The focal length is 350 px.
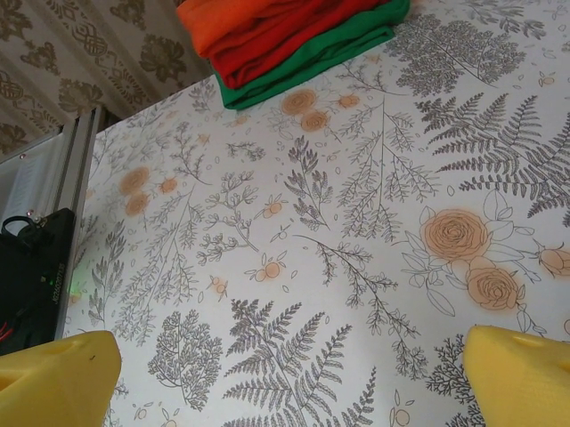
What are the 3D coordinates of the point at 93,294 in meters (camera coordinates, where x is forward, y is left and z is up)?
(0.311, 0.175, -0.074)

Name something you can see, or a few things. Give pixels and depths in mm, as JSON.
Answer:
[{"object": "red t-shirt", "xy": [294, 31], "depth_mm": 363}, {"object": "table", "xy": [356, 222], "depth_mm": 260}, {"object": "dark green t-shirt", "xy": [329, 49], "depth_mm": 375}]

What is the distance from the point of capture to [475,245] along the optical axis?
0.221m

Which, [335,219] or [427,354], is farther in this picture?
[335,219]

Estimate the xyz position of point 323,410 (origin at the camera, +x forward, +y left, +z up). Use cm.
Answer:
(19.7, -2.1, -11.3)

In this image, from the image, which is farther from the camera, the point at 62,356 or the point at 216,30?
the point at 216,30

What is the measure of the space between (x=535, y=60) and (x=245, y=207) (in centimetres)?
27.7

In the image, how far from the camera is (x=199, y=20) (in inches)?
14.20

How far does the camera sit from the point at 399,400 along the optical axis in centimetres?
18.7

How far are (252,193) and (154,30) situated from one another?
32.8 cm

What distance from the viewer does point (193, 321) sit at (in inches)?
10.22

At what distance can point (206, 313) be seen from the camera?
260mm

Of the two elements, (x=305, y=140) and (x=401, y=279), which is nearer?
(x=401, y=279)

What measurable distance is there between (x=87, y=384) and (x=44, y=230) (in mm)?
363

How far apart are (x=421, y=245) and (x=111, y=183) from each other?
1.131 feet

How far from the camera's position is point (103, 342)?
87mm

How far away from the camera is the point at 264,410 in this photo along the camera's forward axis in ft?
0.681

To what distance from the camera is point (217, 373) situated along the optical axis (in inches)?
9.06
